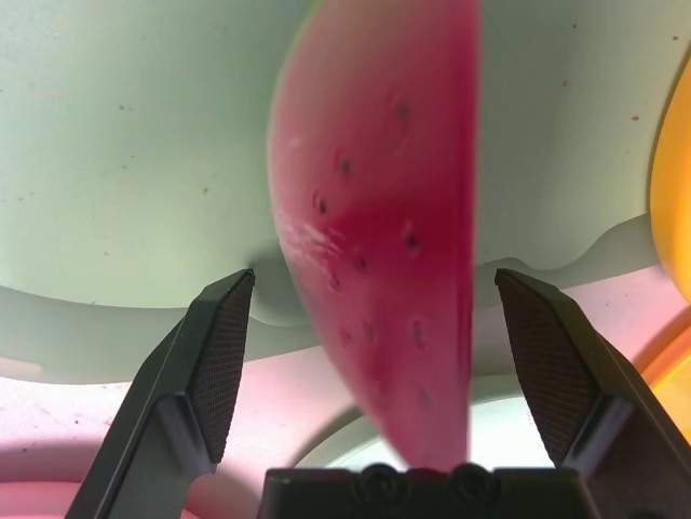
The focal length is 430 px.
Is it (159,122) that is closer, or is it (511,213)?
(159,122)

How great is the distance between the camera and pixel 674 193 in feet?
0.460

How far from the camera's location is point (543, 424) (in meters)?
0.097

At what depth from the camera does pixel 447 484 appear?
6.1cm

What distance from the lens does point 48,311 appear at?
0.136 metres

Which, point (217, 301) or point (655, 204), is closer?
point (217, 301)

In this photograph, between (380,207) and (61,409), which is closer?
(380,207)

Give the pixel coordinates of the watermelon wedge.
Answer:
[378, 249]

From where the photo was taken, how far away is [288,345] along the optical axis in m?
0.160

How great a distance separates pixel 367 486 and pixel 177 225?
97mm

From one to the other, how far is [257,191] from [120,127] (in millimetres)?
40

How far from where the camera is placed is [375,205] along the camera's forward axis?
0.375 feet

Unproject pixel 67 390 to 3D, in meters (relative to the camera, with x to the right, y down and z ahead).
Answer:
(-0.098, 0.048, 0.152)

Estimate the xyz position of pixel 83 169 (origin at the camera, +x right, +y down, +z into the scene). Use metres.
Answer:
(-0.071, -0.025, 0.117)

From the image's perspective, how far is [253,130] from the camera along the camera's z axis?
0.392 feet

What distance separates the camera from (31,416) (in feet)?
0.506

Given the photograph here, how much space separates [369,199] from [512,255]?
2.89 inches

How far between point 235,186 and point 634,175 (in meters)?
0.139
